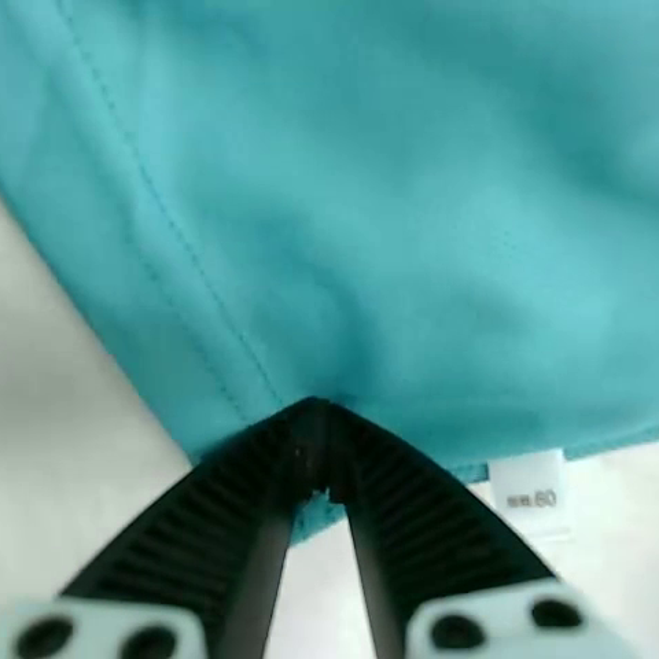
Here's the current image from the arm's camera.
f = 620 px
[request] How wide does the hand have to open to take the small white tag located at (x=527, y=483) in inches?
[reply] approximately 0.6 inches
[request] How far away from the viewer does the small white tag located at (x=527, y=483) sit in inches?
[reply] approximately 4.9 inches
